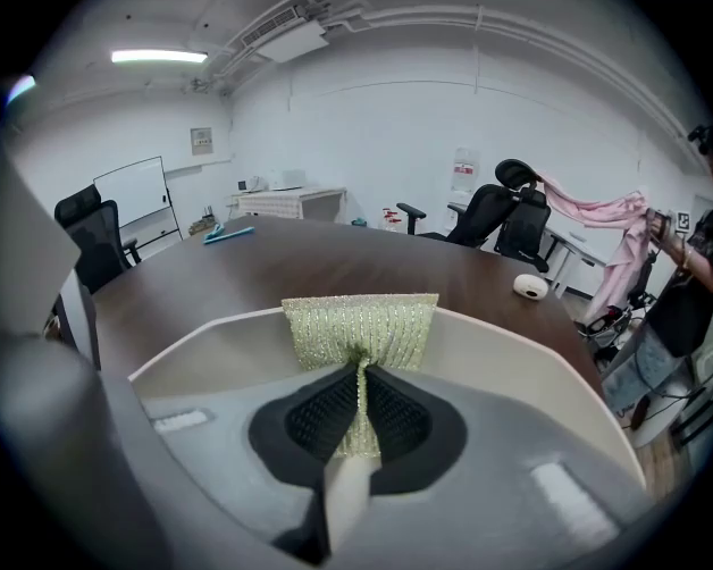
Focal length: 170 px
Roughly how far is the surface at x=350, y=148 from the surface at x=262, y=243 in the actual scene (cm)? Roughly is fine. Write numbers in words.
two hundred thirty-five centimetres
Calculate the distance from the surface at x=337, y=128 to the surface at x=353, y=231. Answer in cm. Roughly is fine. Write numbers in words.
two hundred forty-eight centimetres
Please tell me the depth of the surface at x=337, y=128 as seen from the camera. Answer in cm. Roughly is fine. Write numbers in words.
one hundred ninety-one centimetres
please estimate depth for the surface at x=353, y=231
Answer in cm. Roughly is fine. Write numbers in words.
fifty-one centimetres
